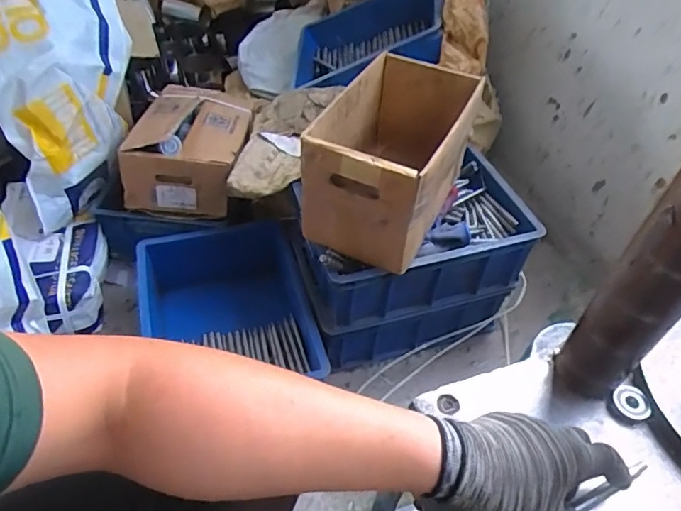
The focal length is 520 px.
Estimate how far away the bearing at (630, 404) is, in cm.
51.2
